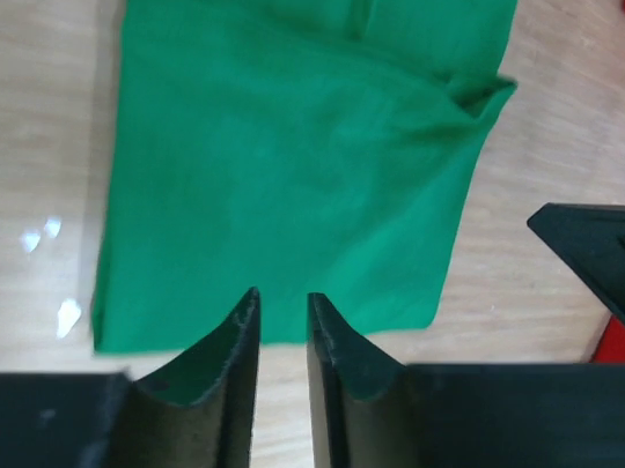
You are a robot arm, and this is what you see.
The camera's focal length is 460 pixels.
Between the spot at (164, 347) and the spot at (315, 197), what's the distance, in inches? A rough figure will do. Roughly 4 in in a straight line.
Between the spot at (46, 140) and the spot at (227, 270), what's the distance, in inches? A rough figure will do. Roughly 4 in in a straight line.
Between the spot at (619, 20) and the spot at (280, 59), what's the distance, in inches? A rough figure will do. Roughly 12 in in a straight line.
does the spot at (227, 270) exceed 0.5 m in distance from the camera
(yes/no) No.
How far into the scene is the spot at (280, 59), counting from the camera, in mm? The depth is 215 mm.
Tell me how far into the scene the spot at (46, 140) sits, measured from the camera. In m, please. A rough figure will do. That's 0.18 m.
